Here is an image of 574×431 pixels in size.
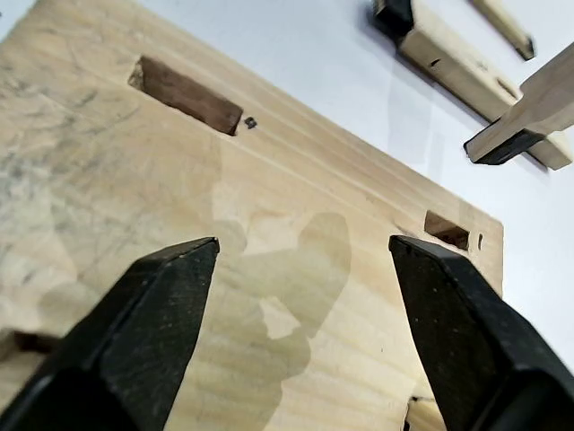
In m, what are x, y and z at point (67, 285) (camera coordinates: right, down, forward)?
(-0.074, 0.018, 0.088)

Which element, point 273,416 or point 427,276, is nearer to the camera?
point 427,276

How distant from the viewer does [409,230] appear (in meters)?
0.148

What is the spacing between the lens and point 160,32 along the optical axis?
0.116 m

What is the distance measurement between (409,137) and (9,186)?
0.213 m

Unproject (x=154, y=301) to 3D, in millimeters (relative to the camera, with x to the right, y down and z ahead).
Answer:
(-33, 17, 63)

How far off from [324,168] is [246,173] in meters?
0.040

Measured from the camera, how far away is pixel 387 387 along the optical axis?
0.123 meters

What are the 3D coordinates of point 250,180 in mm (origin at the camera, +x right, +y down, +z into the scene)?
(-20, -21, 120)

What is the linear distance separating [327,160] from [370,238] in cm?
4.5

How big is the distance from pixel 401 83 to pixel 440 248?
176 millimetres

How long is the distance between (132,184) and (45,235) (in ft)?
0.100

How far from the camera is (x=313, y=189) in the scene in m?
0.131

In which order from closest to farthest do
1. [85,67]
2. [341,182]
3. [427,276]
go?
[427,276]
[85,67]
[341,182]

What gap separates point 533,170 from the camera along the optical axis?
274mm

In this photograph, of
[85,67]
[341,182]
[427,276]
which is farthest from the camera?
[341,182]

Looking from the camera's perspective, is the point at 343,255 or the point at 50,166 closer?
the point at 50,166

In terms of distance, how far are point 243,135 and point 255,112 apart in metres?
0.014

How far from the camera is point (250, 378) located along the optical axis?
4.04 inches

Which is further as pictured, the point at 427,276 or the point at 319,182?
the point at 319,182

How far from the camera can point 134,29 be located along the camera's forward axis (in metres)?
0.111

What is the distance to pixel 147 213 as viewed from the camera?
0.101 m

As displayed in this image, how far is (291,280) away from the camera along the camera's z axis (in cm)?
11.8
